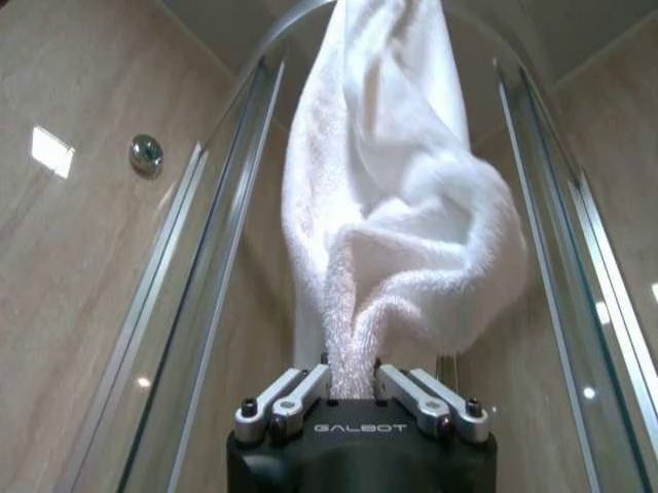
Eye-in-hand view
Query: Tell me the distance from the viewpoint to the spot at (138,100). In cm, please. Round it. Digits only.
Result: 102
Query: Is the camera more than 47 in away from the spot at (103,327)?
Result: Nope.
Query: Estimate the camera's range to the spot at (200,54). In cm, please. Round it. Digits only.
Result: 125
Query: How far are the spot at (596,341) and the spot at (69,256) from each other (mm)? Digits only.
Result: 1053
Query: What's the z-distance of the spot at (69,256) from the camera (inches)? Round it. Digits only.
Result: 31
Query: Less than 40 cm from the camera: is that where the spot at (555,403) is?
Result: Nope.
